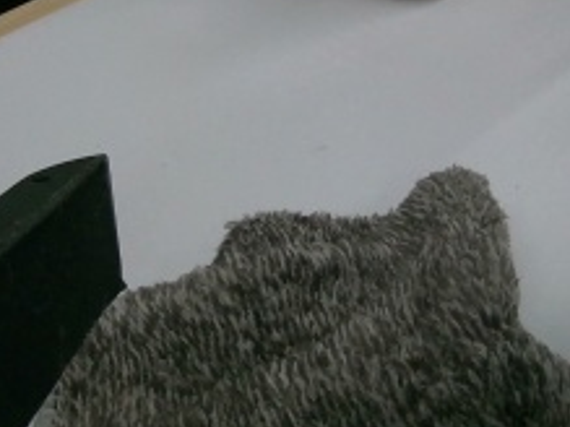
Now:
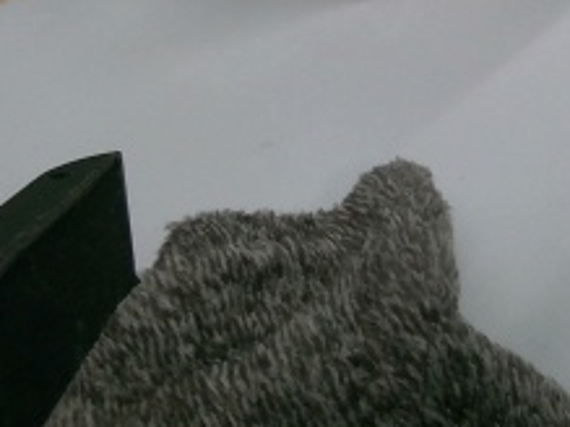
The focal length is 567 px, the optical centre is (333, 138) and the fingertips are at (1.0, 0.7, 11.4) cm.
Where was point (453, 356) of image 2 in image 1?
[513, 364]
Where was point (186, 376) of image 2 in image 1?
[245, 371]
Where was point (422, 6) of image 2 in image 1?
[480, 14]
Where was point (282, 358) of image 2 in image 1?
[341, 357]
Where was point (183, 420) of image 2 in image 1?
[243, 413]
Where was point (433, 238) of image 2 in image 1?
[492, 245]
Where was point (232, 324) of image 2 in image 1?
[290, 322]
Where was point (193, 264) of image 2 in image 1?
[253, 262]
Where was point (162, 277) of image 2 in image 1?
[223, 273]
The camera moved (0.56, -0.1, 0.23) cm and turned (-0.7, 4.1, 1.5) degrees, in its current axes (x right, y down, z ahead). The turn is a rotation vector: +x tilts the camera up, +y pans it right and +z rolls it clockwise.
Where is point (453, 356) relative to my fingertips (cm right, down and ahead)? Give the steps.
Same point in image 1: (513, 364)
Lens distortion: small
Without the rotation = (513, 364) rotated by (0.7, -4.1, -1.5) degrees = (474, 347)
Disparity in x = 474 - 453 = 21 px
Pixels from centre = 474 - 333 = 141 px
Depth = (focal length · move right - pixels from centre · move ahead) / disparity = (567 · 0.56 - 141 · 0.23) / 21 = (317.52 - 32.43) / 21 = 285.09 / 21 = 13.6 cm
Right of the camera = (x - centre x) · depth / focal length = (453 - 333) · 13.6 / 567 = 2.9 cm
Down from the camera = (y - centre y) · depth / focal length = (356 - 138) · 13.6 / 567 = 5.2 cm
From the fingertips = (right, down, depth) - fingertips = (2.9, 5.2, 13.6) - (1.0, 0.7, 11.4) = (1.9, 4.5, 2.2) cm
Between the fingers? no
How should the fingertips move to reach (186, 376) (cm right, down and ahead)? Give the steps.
Same point in image 1: (245, 371)
Lens distortion: small
Without the rotation = (245, 371) rotated by (0.7, -4.1, -1.5) degrees = (210, 369)
Disparity in x = 210 - 186 = 24 px
Pixels from centre = 210 - 333 = -123 px
Depth = (focal length · move right - pixels from centre · move ahead) / disparity = (567 · 0.56 - (-123) · 0.23) / 24 = (317.52 - (-28.29)) / 24 = 345.81 / 24 = 14.4 cm
Right of the camera = (x - centre x) · depth / focal length = (186 - 333) · 14.4 / 567 = -3.7 cm
Down from the camera = (y - centre y) · depth / focal length = (376 - 138) · 14.4 / 567 = 6.0 cm
From the fingertips = (right, down, depth) - fingertips = (-3.7, 6.0, 14.4) - (1.0, 0.7, 11.4) = (-4.7, 5.3, 3.0) cm
Between the fingers? no
